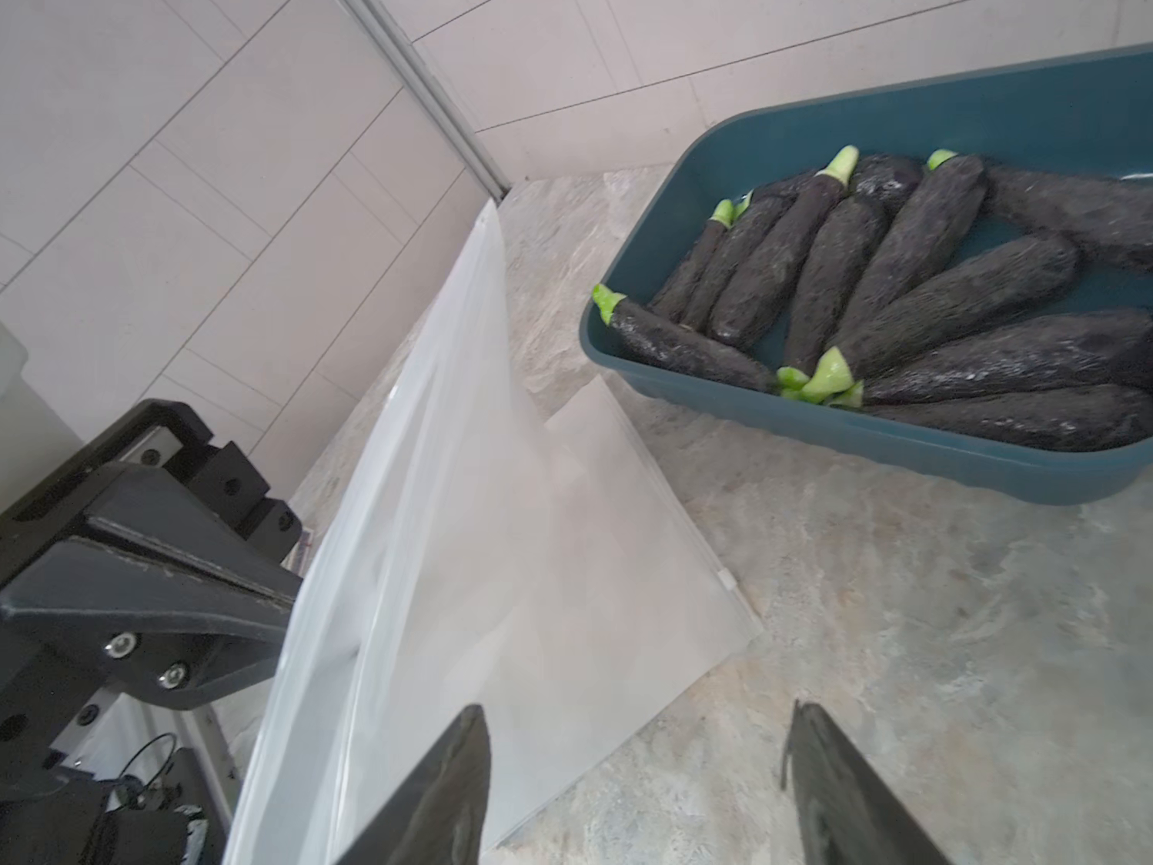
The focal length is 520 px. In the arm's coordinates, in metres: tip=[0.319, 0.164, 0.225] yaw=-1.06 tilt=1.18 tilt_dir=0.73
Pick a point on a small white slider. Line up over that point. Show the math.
Small white slider: pixel (726, 578)
Spot straight below the gripper: (845, 813)
Gap right in the image ≈ -0.043 m
Gap up in the image ≈ 0.111 m
Image right, in the arm's axes = (cos(yaw), sin(yaw)) = (cos(-1.06), sin(-1.06)) = (0.489, -0.872)
Image up, in the arm's axes = (-sin(yaw), cos(yaw)) = (0.872, 0.489)
Move = gap right × image right + gap up × image up = -0.043 × (0.489, -0.872) + 0.111 × (0.872, 0.489) = (0.076, 0.092) m
Goal = tip + move = (0.319, 0.164) + (0.076, 0.092) = (0.395, 0.256) m
Distance to move = √(0.076² + 0.092²) = 0.119 m
Already lined up (within 0.02 m)? 0.119 ≥ 0.02, so no
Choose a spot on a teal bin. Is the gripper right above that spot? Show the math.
Teal bin: pixel (961, 109)
Spot straight below the gripper: (845, 813)
Gap right in the image ≈ 0.167 m
Gap up in the image ≈ 0.348 m
Image right, in the arm's axes = (cos(yaw), sin(yaw)) = (cos(-1.06), sin(-1.06)) = (0.489, -0.872)
Image up, in the arm's axes = (-sin(yaw), cos(yaw)) = (0.872, 0.489)
Move = gap right × image right + gap up × image up = 0.167 × (0.489, -0.872) + 0.348 × (0.872, 0.489) = (0.385, 0.025) m
Goal = tip + move = (0.319, 0.164) + (0.385, 0.025) = (0.704, 0.189) m
Distance to move = √(0.385² + 0.025²) = 0.386 m
Lined up (within 0.02 m)? 0.386 ≥ 0.02, so no
